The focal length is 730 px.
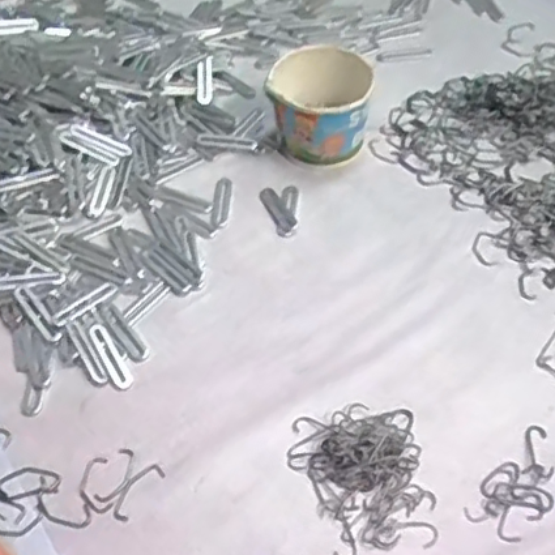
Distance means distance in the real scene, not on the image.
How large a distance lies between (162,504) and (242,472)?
0.186ft

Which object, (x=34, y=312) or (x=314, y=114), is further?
(x=314, y=114)

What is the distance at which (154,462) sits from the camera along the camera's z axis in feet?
1.651

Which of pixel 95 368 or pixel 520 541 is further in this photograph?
pixel 95 368

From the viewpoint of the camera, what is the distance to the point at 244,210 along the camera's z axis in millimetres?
651

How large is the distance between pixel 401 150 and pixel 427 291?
17.0 cm

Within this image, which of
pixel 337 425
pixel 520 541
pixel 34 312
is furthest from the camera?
pixel 34 312

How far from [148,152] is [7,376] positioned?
25.0 cm

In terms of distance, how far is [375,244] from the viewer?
625 millimetres

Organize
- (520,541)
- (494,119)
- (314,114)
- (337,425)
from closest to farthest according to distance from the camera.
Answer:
(520,541) < (337,425) < (314,114) < (494,119)

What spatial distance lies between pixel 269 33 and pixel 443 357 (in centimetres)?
43.0

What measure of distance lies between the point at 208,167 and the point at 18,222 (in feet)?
0.572

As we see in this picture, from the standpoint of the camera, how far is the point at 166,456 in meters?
0.505

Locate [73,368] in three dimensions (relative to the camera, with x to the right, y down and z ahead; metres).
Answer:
(-0.152, 0.069, 0.551)

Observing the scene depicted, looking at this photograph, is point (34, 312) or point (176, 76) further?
point (176, 76)

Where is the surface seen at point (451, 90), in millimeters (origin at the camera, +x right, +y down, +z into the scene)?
(176, -189, 750)

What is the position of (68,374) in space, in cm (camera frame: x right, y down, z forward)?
(-15.6, 7.2, 54.9)

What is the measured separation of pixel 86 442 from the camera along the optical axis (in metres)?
0.515

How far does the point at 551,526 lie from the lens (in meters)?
0.470

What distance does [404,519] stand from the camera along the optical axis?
47.4 centimetres

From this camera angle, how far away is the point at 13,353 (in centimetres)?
56.3

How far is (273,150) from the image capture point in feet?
2.300

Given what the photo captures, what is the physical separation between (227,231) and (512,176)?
10.51 inches
